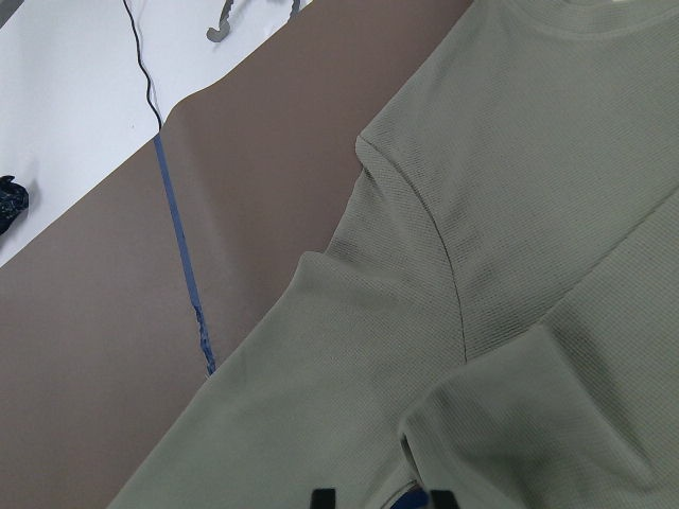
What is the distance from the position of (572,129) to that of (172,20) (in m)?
0.64

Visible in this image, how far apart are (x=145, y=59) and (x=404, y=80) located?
529 mm

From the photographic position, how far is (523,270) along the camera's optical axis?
0.988ft

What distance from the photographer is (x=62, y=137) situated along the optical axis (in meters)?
0.82

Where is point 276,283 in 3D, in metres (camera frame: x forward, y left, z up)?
(0.396, 0.052, -0.025)

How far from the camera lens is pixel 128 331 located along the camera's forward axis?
0.47 metres

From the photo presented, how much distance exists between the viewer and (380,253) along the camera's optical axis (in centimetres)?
35.4

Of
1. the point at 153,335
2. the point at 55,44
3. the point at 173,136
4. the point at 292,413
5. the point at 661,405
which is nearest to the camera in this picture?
the point at 661,405

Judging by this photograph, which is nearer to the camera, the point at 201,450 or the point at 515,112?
the point at 515,112

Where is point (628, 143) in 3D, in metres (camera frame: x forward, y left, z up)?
(0.286, -0.168, 0.064)

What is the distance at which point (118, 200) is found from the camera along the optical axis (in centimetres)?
52.6

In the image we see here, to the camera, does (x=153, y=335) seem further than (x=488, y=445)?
Yes

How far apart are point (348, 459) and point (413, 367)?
0.257 feet

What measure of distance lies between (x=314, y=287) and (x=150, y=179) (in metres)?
0.24

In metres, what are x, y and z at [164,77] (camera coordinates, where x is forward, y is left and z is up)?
(0.708, 0.254, 0.253)

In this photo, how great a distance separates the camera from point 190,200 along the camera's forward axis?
468mm

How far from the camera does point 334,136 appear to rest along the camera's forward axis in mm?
397

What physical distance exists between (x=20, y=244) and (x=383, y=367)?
0.75 m

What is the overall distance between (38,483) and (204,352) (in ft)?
0.83

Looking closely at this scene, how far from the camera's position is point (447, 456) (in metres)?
0.28

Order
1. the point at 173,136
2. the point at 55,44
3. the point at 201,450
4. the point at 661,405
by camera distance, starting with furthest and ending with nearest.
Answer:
the point at 55,44 → the point at 173,136 → the point at 201,450 → the point at 661,405

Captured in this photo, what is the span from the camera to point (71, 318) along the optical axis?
0.53 metres

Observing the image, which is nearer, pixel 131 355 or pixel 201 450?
pixel 201 450
